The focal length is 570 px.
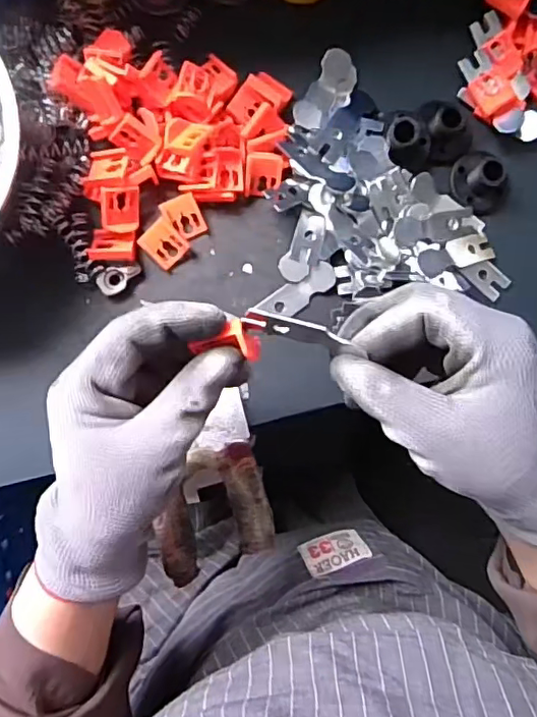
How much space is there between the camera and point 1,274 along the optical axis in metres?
0.39

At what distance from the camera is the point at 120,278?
389mm

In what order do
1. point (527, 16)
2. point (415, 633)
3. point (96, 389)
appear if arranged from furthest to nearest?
1. point (527, 16)
2. point (415, 633)
3. point (96, 389)

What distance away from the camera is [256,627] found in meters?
0.43

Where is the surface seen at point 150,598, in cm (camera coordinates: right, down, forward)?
(-10.6, 21.4, 51.0)

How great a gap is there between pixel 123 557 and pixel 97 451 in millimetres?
62

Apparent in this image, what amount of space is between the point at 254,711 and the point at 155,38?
41.6 cm

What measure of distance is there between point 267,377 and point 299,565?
18.5 centimetres

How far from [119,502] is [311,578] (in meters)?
0.27

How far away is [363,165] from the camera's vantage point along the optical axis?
1.303 ft

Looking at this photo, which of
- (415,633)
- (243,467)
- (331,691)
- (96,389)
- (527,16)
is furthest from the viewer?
(527,16)

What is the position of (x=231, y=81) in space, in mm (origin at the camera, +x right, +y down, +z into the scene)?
(-26, -192, 396)

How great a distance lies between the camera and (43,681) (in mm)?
291

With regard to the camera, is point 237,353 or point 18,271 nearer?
point 237,353

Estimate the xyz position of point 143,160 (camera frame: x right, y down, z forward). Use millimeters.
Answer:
(-83, -132, 380)

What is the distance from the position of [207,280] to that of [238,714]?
0.26m

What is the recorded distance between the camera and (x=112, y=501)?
0.848ft

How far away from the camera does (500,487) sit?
0.25 metres

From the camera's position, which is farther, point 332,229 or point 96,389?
point 332,229

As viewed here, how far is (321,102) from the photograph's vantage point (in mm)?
404

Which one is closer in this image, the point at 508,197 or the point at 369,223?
the point at 369,223

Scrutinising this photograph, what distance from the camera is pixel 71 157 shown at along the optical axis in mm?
389

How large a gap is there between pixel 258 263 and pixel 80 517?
212 millimetres
